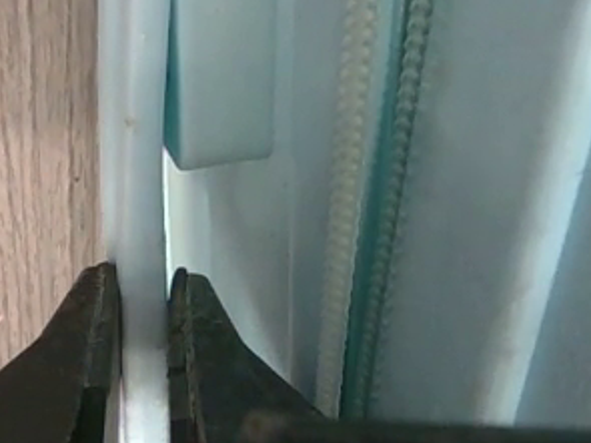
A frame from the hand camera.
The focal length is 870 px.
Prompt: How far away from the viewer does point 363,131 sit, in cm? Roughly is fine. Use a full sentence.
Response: The range from the camera to point 363,131 is 12 cm.

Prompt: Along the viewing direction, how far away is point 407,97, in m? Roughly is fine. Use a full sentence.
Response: Along the camera's viewing axis, point 407,97 is 0.12 m out.

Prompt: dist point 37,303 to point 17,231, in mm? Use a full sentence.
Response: The distance from point 37,303 to point 17,231 is 26 mm.

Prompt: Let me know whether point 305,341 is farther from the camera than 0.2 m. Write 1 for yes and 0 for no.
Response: 0

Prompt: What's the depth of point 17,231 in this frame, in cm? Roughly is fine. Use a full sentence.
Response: Point 17,231 is at a depth of 22 cm.

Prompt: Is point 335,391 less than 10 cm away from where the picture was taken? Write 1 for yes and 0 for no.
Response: 0

